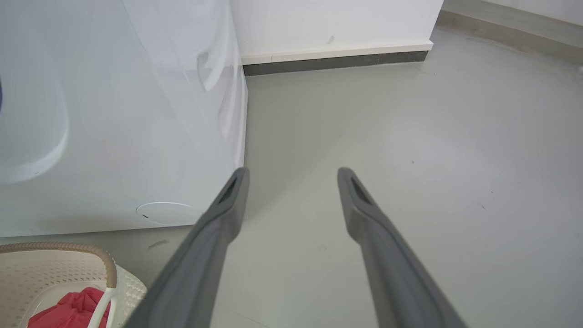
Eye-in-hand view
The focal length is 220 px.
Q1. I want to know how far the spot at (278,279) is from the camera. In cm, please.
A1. approx. 42.9 cm

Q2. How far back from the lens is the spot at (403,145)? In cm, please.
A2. approx. 61.2 cm

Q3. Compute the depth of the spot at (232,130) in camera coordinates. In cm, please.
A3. approx. 49.7 cm

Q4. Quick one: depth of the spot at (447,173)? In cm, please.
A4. approx. 54.7 cm

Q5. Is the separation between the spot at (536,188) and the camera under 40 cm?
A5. no

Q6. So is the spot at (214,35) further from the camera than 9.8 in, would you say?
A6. yes

